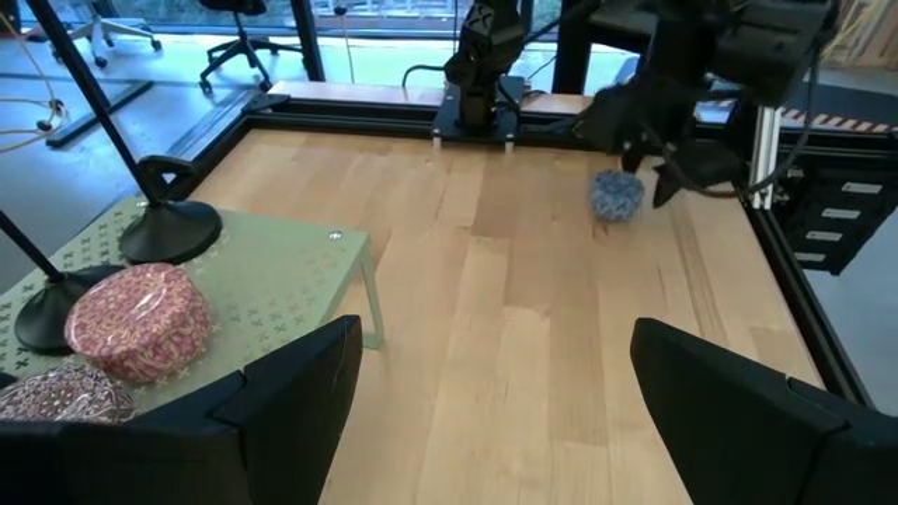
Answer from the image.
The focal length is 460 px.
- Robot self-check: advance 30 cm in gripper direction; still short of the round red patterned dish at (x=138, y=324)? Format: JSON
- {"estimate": false}
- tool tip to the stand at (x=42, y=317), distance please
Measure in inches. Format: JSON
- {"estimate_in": 11.9}
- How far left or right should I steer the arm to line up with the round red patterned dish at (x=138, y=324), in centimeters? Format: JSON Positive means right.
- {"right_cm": -17.1}
